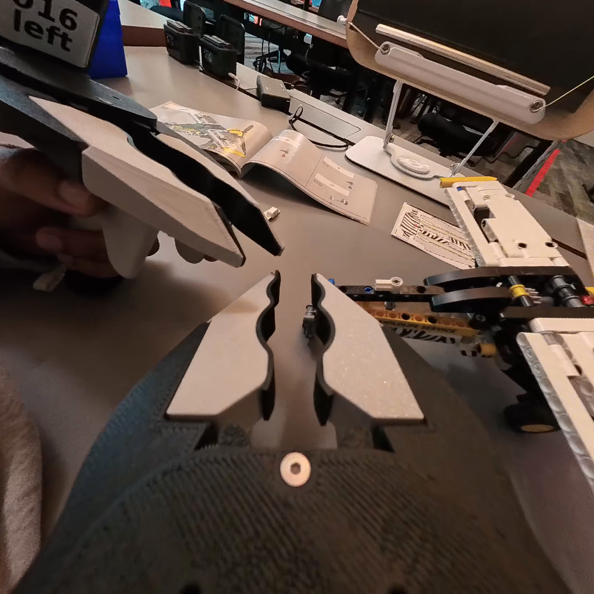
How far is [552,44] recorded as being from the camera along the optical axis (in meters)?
0.265

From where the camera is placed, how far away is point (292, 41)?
4.975 ft

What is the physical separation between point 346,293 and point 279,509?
129 millimetres

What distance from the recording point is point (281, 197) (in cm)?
31.6

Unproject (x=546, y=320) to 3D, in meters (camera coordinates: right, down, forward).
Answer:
(0.133, 0.012, 0.132)

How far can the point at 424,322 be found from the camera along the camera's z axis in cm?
15.8

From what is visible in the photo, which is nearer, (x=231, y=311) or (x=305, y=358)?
(x=231, y=311)

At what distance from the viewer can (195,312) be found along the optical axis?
19.2cm

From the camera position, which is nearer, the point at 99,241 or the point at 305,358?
the point at 99,241

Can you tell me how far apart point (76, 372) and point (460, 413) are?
0.646 feet

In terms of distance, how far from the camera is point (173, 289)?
0.200m

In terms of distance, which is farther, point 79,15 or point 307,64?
point 307,64

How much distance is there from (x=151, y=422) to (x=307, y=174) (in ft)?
1.109

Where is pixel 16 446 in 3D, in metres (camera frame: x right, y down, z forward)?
(-0.141, 0.075, 0.125)

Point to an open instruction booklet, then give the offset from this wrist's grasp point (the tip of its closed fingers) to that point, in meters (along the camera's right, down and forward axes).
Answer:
(289, 167), offset (-0.010, -0.152, 0.167)

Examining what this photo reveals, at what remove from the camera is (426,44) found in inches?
11.81

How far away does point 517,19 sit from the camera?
270mm

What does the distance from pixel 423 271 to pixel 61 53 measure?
12.93 inches
